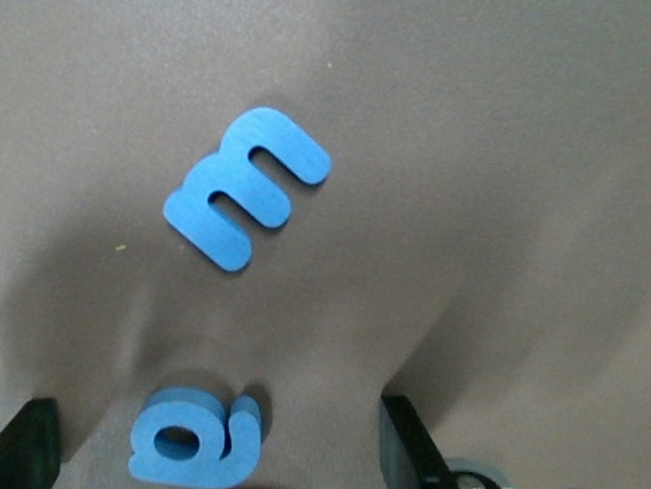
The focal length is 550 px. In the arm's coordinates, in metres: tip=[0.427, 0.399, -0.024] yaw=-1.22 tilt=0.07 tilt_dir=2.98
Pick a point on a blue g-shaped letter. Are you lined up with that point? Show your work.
Blue g-shaped letter: at (198, 437)
Spot straight below the gripper: (219, 404)
Error right in the picture: about -0.004 m
Error up in the picture: about 0.000 m
Picture right, in the arm's axes = (cos(yaw), sin(yaw)) = (cos(-1.22), sin(-1.22)) = (0.344, -0.939)
Picture up, in the arm's axes = (-sin(yaw), cos(yaw)) = (0.939, 0.344)
Move = error right * picture right + error up * picture up = -0.004 * (0.344, -0.939) + 0.000 * (0.939, 0.344) = (-0.001, 0.004) m
Goal = tip + move = (0.427, 0.399) + (-0.001, 0.004) = (0.426, 0.403) m
Distance to move = sqrt((-0.001)^2 + 0.004^2) = 0.004 m
Lined up (within 0.02 m)? 0.004 < 0.02, so yes
